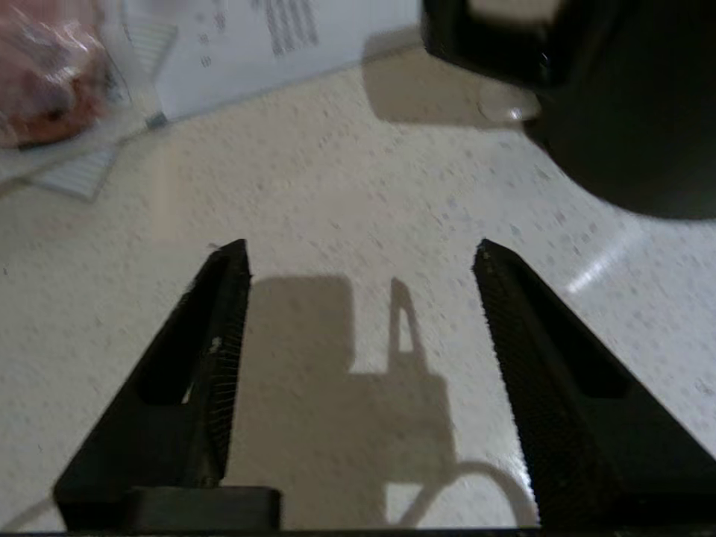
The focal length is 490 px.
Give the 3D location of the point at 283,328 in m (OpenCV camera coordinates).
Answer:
(-0.039, 0.030, 0.244)

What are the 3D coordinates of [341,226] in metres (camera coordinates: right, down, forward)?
(-0.009, -0.022, 0.255)

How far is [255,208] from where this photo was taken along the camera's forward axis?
0.863 ft

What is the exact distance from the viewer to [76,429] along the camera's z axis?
0.242m

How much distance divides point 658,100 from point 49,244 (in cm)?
30.7

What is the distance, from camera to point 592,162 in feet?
0.759

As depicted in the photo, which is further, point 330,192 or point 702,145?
point 330,192

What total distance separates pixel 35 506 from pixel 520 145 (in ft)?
1.013

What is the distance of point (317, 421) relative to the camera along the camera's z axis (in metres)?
0.231

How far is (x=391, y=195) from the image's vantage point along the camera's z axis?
0.842 ft

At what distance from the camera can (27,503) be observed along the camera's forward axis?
234mm

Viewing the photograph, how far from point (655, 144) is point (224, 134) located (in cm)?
21.1

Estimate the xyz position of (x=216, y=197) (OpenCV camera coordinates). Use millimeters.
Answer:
(-80, -40, 267)

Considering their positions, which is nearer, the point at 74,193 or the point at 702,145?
the point at 702,145

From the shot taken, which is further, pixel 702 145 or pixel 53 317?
pixel 53 317

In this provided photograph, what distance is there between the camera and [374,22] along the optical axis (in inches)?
11.20

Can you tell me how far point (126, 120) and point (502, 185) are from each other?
0.216 m

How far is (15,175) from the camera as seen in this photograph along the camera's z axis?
10.68 inches

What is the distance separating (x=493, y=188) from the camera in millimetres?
251

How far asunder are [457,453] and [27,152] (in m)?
0.293

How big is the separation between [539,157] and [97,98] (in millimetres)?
248
